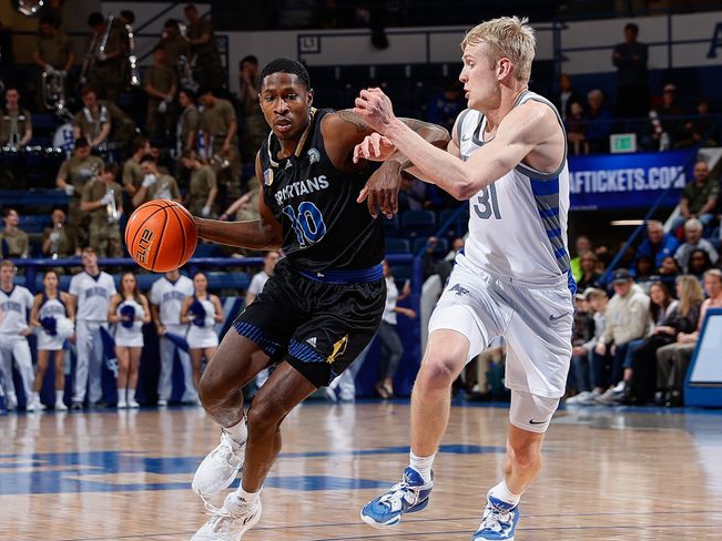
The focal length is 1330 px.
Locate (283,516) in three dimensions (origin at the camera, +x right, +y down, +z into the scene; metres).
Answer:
(-0.39, 1.23, 6.69)

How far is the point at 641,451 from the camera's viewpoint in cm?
994

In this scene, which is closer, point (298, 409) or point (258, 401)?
point (258, 401)

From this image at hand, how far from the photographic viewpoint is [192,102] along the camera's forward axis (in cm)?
2005

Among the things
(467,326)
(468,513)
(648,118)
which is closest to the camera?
(467,326)

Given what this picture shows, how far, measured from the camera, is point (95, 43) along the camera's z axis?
71.4ft

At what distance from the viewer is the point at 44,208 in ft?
64.2

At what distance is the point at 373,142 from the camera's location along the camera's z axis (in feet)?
17.7

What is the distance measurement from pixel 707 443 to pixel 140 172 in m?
10.0

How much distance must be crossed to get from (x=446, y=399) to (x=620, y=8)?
19.8m

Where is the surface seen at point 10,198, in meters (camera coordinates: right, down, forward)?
(-5.09, -1.04, 19.48)

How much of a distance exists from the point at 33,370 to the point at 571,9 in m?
12.6

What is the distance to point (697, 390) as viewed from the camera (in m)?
14.8

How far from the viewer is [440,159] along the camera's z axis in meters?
5.08

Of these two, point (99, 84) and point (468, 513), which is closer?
point (468, 513)

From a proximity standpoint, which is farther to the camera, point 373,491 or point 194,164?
point 194,164

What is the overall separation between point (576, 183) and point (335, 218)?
50.5 feet

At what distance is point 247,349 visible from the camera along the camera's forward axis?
5721 mm

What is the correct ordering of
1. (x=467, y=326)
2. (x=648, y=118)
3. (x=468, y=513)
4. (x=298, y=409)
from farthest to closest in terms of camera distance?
1. (x=648, y=118)
2. (x=298, y=409)
3. (x=468, y=513)
4. (x=467, y=326)

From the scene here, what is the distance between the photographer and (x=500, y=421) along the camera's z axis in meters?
13.5

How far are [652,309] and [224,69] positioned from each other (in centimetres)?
1062

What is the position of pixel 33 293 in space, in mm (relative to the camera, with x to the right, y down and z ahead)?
(-4153, 289, 17013)

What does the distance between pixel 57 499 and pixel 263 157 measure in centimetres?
257
